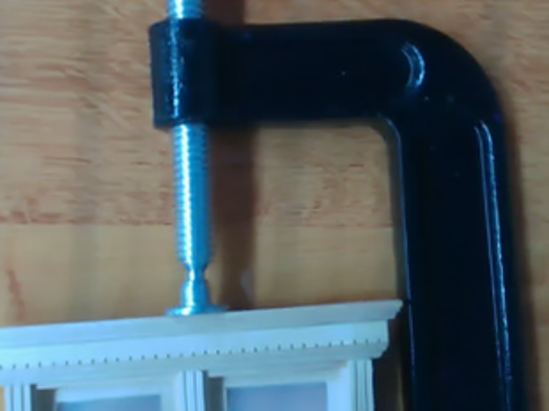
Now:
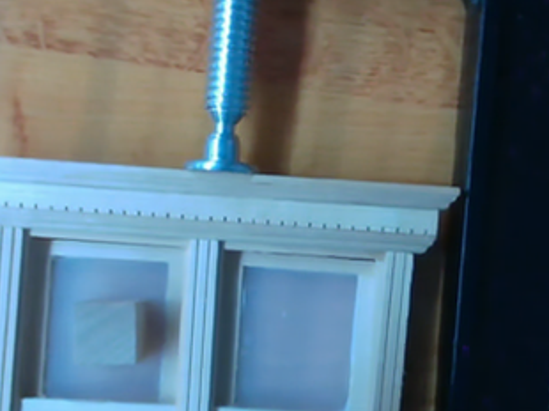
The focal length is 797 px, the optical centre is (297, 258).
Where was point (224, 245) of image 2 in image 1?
[207, 373]
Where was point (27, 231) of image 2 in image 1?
[34, 386]
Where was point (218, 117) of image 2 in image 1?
[189, 267]
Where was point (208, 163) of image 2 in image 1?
[185, 309]
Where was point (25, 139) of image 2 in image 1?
[22, 302]
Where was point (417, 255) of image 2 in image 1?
[374, 360]
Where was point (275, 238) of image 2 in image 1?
[251, 362]
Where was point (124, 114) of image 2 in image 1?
[106, 269]
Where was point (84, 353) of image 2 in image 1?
out of view
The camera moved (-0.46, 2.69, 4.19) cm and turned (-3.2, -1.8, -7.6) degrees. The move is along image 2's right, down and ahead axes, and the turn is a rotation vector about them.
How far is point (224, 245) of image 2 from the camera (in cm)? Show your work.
In image 1: (207, 373)
Lens distortion: small
With the camera's turn undone = (207, 373) rotated by (3.2, 1.8, 7.6) degrees = (221, 317)
Parallax in y = 317 - 245 = 72 px
Pixels from centre = 317 - 258 = 59 px
Depth = (focal length × move down - pixels from centre × move ahead) / parallax = (797 × 2.69 - 59 × 4.19) / 72 = (2143.93 - 247.21) / 72 = 1896.72 / 72 = 26.3 cm
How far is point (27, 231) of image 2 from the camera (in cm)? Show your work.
In image 1: (34, 386)
Lens distortion: small
With the camera's turn undone = (34, 386) rotated by (3.2, 1.8, 7.6) degrees = (52, 306)
Parallax in y = 306 - 231 = 75 px
Pixels from centre = 306 - 258 = 48 px
Depth = (focal length × move down - pixels from centre × move ahead) / parallax = (797 × 2.69 - 48 × 4.19) / 75 = (2143.93 - 201.12) / 75 = 1942.81 / 75 = 25.9 cm
